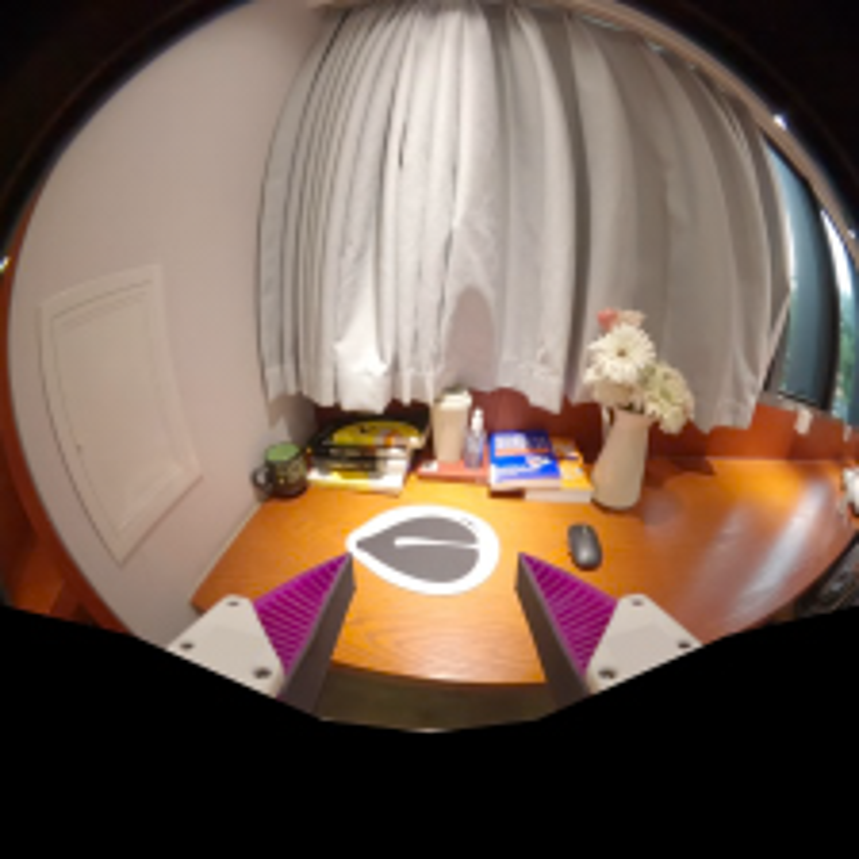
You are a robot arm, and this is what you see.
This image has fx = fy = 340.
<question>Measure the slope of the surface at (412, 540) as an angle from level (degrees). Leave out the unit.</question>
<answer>1</answer>
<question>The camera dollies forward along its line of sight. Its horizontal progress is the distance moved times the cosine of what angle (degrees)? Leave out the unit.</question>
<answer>27</answer>
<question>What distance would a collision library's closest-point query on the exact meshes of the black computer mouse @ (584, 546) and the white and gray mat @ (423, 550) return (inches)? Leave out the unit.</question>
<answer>5</answer>
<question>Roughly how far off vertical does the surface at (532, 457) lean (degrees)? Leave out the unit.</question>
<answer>83</answer>
